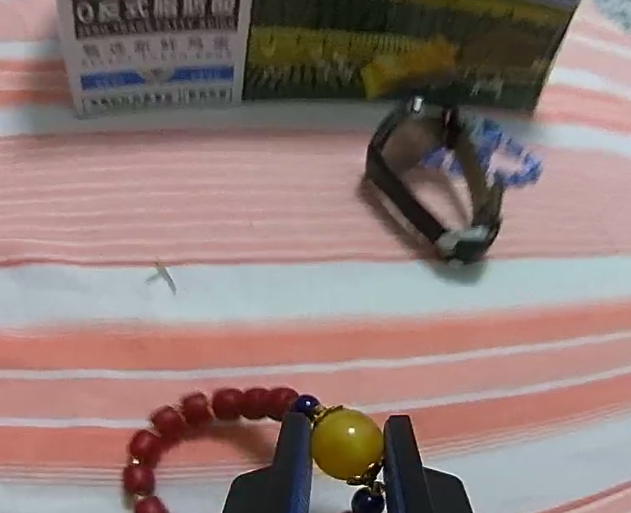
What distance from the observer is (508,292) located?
7.32 inches

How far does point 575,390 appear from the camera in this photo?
0.161 meters

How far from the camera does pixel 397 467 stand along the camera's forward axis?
0.305 feet

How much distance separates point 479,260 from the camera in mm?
195

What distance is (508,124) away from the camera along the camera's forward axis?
10.52 inches

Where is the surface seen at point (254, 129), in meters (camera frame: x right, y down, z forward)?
(-0.028, -0.057, 0.227)

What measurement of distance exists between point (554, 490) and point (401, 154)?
0.467 ft

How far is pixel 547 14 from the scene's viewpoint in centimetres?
22.6

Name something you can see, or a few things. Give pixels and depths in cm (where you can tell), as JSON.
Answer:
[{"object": "watch", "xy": [432, 181], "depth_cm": 22.2}, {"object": "big yellow bead", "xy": [345, 446], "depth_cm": 10.9}, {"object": "bedspread", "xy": [12, 214], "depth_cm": 17.5}, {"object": "blue bead bracelet", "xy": [503, 156]}, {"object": "box", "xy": [314, 21], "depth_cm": 21.1}]

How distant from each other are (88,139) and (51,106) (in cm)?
3.8

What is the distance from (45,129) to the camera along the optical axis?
8.24 inches

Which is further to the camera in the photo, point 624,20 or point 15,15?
point 624,20

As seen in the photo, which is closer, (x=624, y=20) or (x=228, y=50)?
(x=228, y=50)

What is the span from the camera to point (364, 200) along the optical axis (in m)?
0.207

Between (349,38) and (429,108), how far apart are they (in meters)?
0.053

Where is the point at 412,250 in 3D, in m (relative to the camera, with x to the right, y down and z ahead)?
(0.036, -0.003, 0.192)

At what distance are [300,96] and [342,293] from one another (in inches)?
4.47

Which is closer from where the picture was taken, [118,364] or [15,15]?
[118,364]
